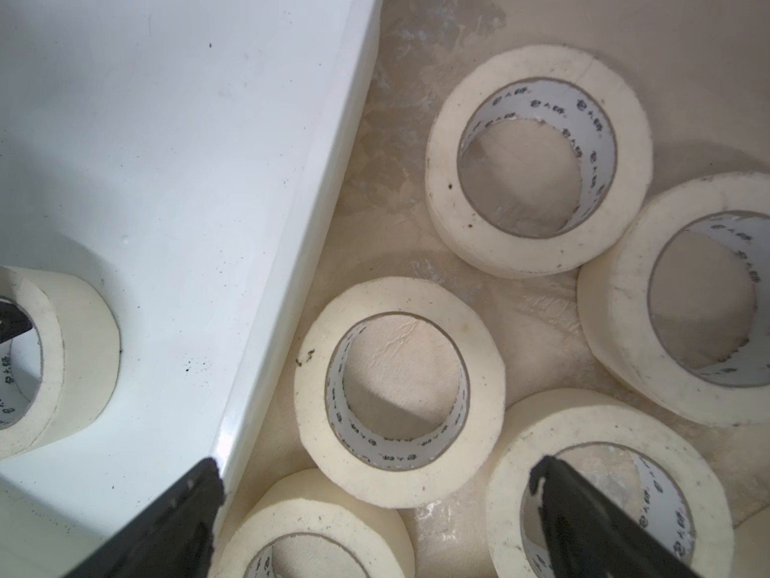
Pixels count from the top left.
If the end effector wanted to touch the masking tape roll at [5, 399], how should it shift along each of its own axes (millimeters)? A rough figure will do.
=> left 278 mm, then down 86 mm, then forward 120 mm
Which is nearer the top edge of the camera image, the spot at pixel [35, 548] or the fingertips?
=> the fingertips
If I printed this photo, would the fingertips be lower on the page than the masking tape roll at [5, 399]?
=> yes
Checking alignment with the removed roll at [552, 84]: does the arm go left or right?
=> right
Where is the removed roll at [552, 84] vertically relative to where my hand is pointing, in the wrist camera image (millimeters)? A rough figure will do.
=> up 101 mm
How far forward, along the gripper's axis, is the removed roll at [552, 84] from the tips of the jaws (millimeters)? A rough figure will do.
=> 146 mm
